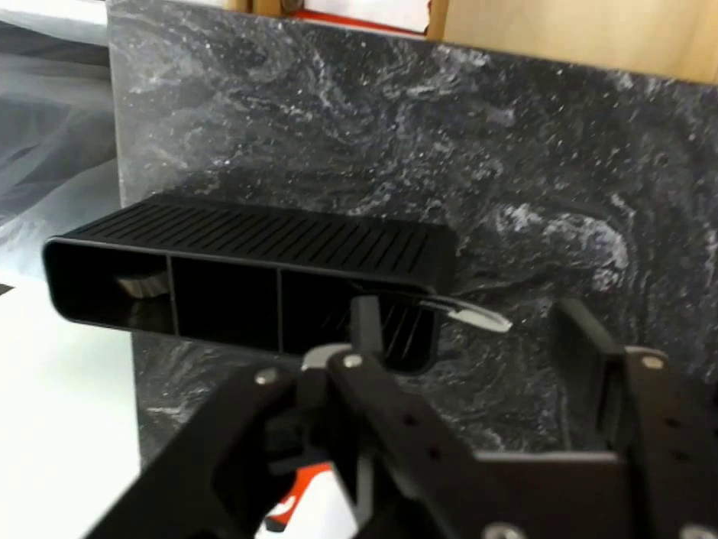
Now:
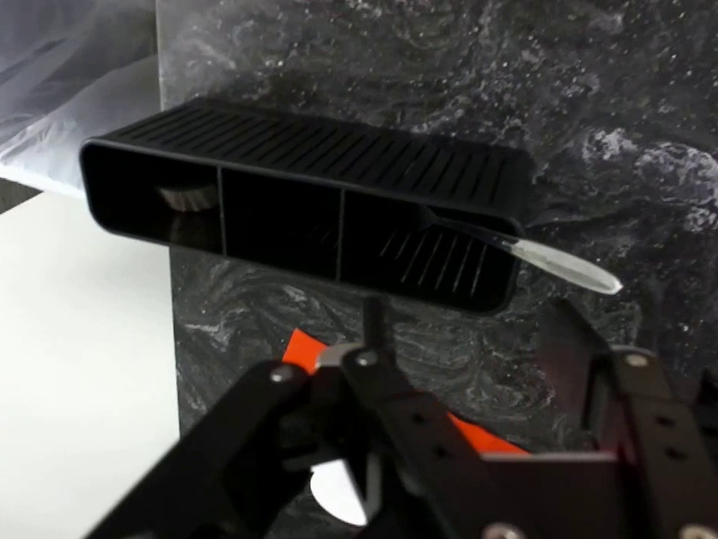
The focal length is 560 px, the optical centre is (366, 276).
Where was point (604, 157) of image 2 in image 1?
[515, 229]
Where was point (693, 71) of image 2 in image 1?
[578, 153]
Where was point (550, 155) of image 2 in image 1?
[469, 230]
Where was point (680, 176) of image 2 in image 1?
[582, 242]
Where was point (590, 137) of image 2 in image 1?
[501, 213]
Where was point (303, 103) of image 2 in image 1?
[250, 195]
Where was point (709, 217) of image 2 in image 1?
[613, 277]
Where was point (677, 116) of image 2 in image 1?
[571, 191]
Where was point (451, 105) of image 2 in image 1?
[379, 190]
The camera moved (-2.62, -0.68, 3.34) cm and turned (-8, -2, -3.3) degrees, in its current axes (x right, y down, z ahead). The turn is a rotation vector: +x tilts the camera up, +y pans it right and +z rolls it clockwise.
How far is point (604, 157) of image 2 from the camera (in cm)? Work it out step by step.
Match in image 1: (515, 229)
Lens distortion: small
With the camera's turn undone = (515, 229) rotated by (8, 2, 3.3) degrees = (544, 158)
Parallax in x = 544 - 604 = -60 px
Pixels from centre = 544 - 366 = 178 px
Depth = (focal length * move right - pixels from centre * move ahead) / parallax = (560 * (-2.62) - 178 * 3.34) / (-60) = (-1467.2 - 594.52) / (-60) = -2061.72 / (-60) = 34.4 cm
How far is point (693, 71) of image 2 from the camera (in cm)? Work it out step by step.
Match in image 1: (578, 153)
Lens distortion: small
With the camera's turn undone = (578, 153) rotated by (8, 2, 3.3) degrees = (619, 79)
Parallax in x = 619 - 693 = -74 px
Pixels from centre = 619 - 366 = 253 px
Depth = (focal length * move right - pixels from centre * move ahead) / parallax = (560 * (-2.62) - 253 * 3.34) / (-74) = (-1467.2 - 845.02) / (-74) = -2312.22 / (-74) = 31.2 cm
